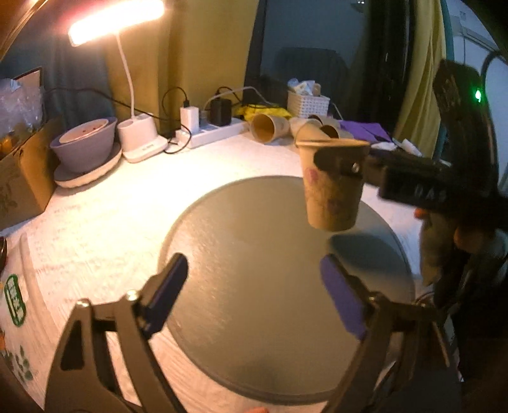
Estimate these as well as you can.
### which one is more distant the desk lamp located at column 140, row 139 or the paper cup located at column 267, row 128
the paper cup

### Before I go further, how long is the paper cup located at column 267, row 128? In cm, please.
roughly 9.8 centimetres

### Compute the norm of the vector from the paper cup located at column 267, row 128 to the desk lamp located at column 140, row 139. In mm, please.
roughly 302 millimetres

